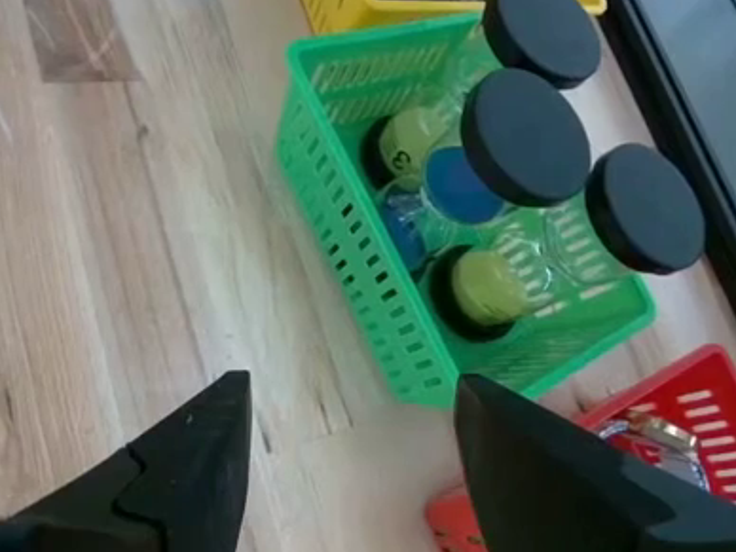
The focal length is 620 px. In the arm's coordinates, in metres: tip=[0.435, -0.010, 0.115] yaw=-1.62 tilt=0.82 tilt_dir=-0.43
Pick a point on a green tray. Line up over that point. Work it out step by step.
Green tray: at (361, 71)
Spot straight below the gripper: (192, 470)
Error right in the image: about 0.048 m
Error up in the image: about 0.156 m
Image right, in the arm's axes = (cos(yaw), sin(yaw)) = (cos(-1.62), sin(-1.62)) = (-0.049, -0.999)
Image up, in the arm's axes = (-sin(yaw), cos(yaw)) = (0.999, -0.049)
Move = error right * image right + error up * image up = 0.048 * (-0.049, -0.999) + 0.156 * (0.999, -0.049) = (0.153, -0.056) m
Goal = tip + move = (0.435, -0.010) + (0.153, -0.056) = (0.588, -0.066) m
Distance to move = sqrt(0.153^2 + (-0.056)^2) = 0.163 m
Lined up already (within 0.02 m)? 0.163 >= 0.02, so no
